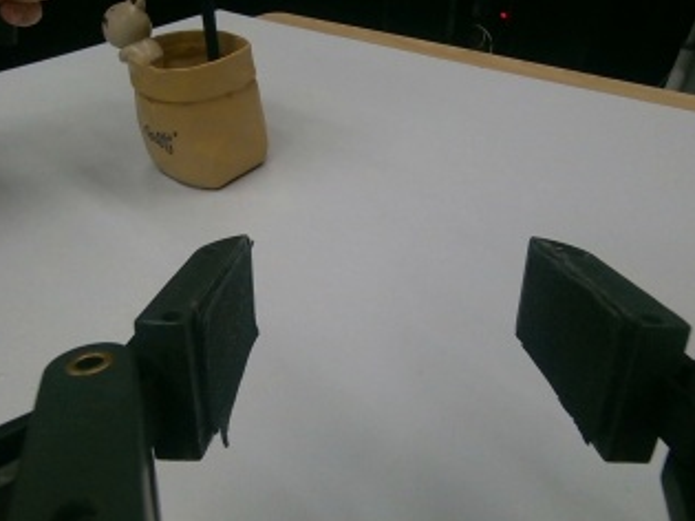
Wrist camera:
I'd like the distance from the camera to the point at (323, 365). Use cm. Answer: about 19.8 cm
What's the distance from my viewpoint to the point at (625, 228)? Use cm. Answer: about 25.5 cm
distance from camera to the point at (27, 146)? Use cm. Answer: about 36.2 cm
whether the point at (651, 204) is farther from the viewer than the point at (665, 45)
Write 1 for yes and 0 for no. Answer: 0
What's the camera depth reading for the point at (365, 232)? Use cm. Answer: about 26.5 cm
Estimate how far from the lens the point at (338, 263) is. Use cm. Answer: about 24.5 cm
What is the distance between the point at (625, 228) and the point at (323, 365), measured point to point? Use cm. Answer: about 17.9 cm
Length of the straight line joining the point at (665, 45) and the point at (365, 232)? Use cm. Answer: about 154.9 cm
